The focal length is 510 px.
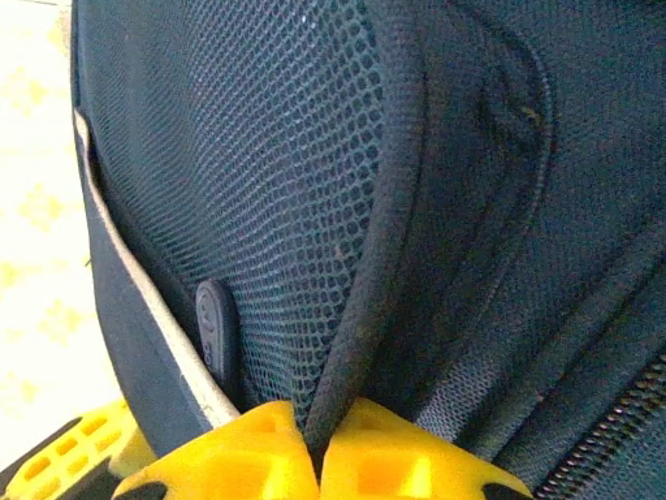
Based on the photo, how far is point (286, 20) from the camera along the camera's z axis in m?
0.077

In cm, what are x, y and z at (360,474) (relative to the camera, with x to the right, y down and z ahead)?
(0.4, 3.1, 7.1)

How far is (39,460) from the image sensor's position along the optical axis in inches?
7.74

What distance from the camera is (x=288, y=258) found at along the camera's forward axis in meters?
0.085

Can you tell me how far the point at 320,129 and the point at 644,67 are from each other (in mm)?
55

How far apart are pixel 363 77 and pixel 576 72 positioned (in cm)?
4.2

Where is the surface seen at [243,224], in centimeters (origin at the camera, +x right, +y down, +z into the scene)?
(-1.7, -0.5, 9.6)

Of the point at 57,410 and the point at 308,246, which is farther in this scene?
the point at 57,410

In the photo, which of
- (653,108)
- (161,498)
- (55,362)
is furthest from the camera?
(55,362)

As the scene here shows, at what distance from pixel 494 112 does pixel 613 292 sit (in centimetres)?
3.8

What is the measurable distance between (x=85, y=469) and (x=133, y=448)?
0.019 m

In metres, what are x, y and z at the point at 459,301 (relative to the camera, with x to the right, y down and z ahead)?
(0.023, 0.009, 0.095)

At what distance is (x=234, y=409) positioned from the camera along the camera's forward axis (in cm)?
10.4

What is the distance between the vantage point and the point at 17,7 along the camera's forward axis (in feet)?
1.919

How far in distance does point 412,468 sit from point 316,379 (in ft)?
0.062

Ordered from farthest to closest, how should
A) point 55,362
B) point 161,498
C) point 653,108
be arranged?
point 55,362 → point 653,108 → point 161,498

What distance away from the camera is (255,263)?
95mm

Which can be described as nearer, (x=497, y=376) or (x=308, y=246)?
(x=308, y=246)

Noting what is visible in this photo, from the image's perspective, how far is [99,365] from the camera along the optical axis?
2.138 feet

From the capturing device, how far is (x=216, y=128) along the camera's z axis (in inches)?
3.87

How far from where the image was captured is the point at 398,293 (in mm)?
76

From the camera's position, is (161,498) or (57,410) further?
(57,410)

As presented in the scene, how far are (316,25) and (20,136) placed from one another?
647mm
